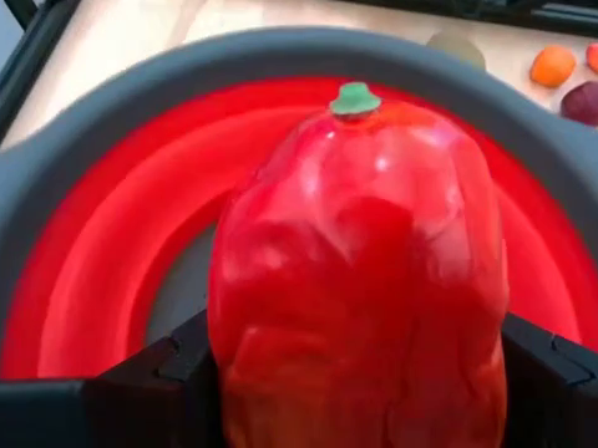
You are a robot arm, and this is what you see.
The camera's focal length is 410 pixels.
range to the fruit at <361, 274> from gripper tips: 0.048 meters.
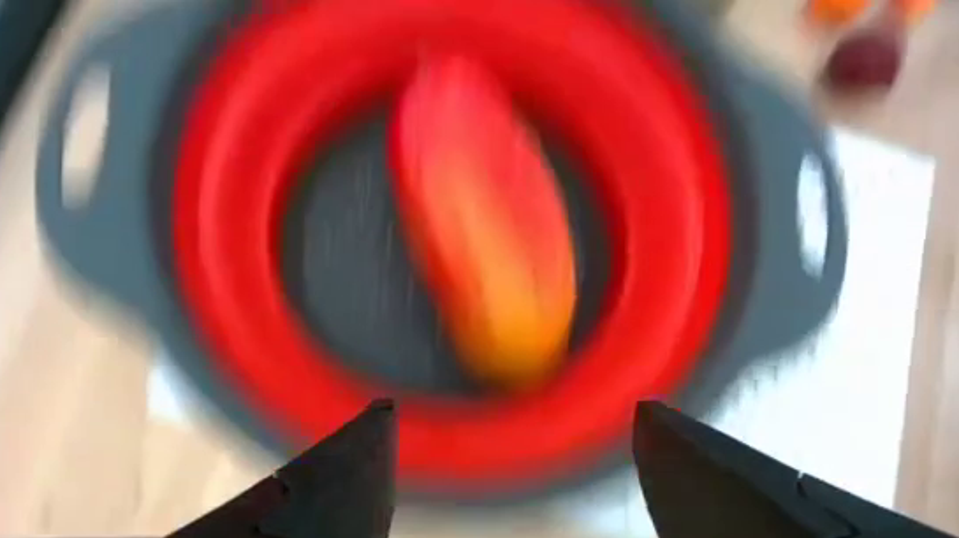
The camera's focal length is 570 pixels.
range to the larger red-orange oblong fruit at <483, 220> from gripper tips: 0.105 meters.
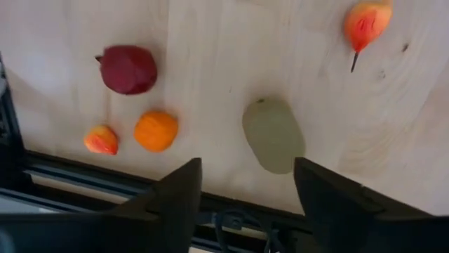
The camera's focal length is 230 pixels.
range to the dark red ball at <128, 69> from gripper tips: 0.142 meters.
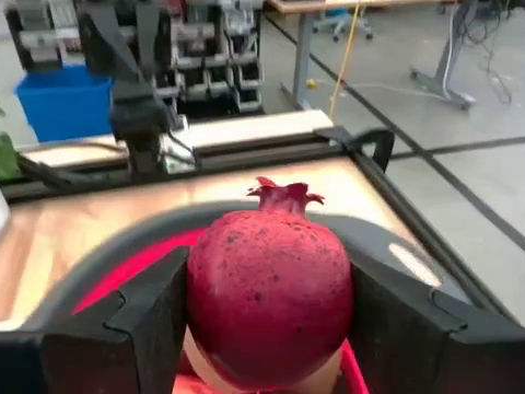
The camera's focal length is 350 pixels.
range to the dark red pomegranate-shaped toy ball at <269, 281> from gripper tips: 0.030 meters.
